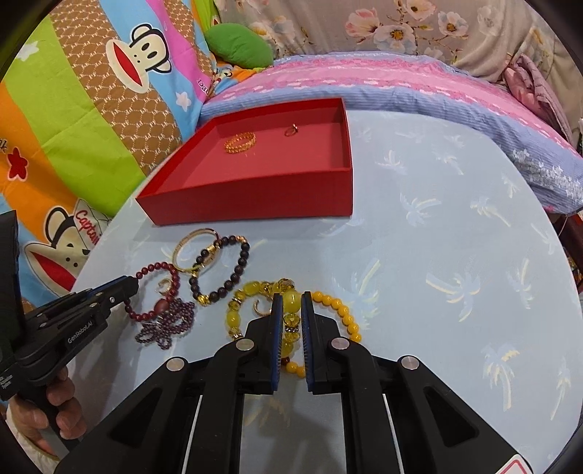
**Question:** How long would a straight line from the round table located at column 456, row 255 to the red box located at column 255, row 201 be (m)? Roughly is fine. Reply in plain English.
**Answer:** Around 0.19 m, point to point.

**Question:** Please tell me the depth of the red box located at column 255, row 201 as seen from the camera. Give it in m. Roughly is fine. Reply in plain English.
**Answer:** That's 0.20 m.

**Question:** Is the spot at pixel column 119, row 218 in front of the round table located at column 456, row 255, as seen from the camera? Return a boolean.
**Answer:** false

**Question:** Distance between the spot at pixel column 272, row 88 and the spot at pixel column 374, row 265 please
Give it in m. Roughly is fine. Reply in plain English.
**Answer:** Close to 0.52 m.

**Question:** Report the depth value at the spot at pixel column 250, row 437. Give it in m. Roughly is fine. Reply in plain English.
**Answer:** Roughly 0.11 m.

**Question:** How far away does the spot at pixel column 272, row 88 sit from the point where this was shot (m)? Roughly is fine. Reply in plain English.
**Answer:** Estimated at 0.47 m.

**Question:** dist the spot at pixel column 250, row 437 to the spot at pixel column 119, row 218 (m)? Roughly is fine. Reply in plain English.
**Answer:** About 0.37 m apart.

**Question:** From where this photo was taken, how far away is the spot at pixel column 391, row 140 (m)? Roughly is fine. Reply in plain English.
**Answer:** 0.28 m, roughly.

